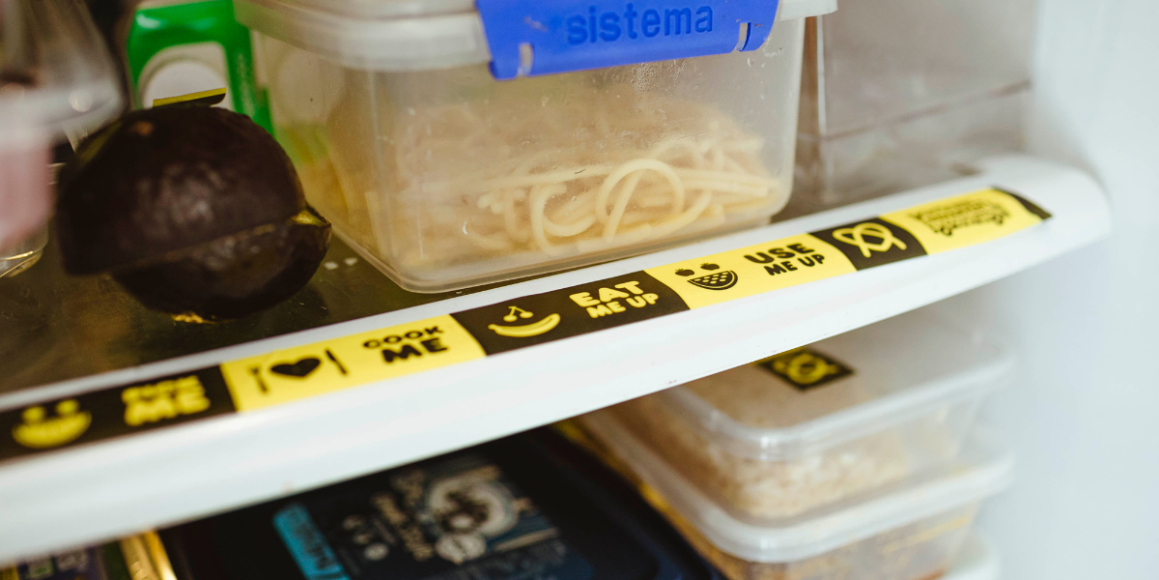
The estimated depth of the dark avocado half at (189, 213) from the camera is 32.3cm.
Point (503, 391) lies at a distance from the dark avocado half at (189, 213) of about 10.9cm.
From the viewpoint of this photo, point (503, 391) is 32.6cm away.
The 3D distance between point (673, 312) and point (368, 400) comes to 10.7cm.
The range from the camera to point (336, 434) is 30.5cm.
